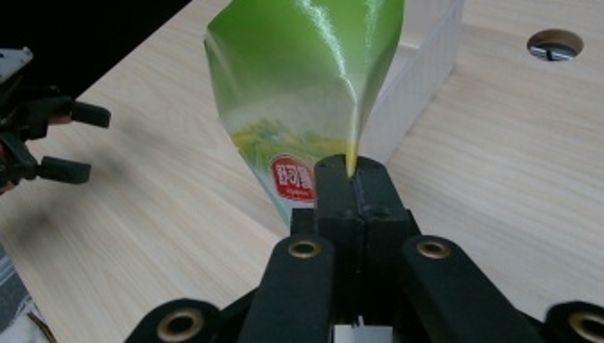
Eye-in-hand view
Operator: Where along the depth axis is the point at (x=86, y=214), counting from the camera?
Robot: Roughly 44.8 centimeters.
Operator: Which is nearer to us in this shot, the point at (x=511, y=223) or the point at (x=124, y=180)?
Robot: the point at (x=511, y=223)
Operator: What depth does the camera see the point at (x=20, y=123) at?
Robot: The depth is 38.6 centimeters.
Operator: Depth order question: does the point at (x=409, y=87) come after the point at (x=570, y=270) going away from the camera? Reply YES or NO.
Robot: YES
